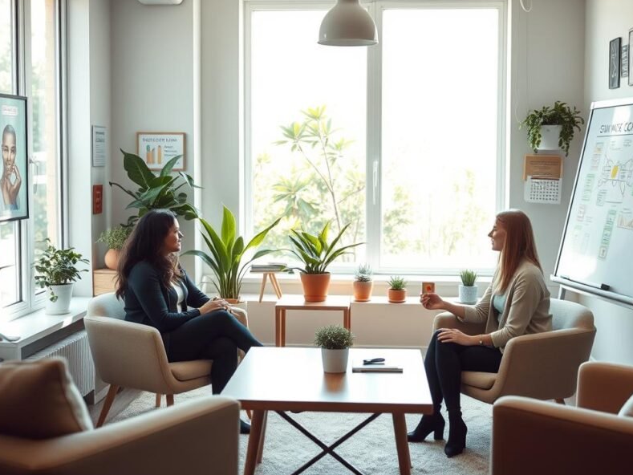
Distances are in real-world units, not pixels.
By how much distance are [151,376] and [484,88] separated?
330 centimetres

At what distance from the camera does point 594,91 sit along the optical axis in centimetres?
529

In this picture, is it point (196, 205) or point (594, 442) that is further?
point (196, 205)

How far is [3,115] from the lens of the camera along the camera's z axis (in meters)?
4.21

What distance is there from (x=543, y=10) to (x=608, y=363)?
3362 millimetres

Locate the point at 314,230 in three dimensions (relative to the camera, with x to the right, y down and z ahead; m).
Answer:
(-0.02, -0.05, 5.99)

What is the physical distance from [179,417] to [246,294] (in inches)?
142

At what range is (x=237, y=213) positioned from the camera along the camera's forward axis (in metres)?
5.80

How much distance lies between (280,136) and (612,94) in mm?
2302

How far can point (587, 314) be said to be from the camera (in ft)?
12.4

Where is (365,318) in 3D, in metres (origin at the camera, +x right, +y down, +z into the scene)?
(0.33, 0.55, 5.59)

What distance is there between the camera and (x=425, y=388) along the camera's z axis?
3250 millimetres

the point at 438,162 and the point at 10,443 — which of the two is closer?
the point at 10,443

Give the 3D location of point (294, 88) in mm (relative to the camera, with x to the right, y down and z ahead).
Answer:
(-162, -1078, 5941)

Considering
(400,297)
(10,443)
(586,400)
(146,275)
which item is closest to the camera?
(10,443)

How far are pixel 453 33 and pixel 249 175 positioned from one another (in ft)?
5.86

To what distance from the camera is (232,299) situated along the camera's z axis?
526 centimetres

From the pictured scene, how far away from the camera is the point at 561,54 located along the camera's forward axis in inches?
218

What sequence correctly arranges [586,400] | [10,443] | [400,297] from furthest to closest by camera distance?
[400,297]
[586,400]
[10,443]

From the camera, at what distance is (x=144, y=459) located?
211 centimetres

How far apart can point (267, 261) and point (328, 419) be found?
185cm

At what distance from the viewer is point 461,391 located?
12.7 feet

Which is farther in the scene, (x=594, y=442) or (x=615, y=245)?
(x=615, y=245)
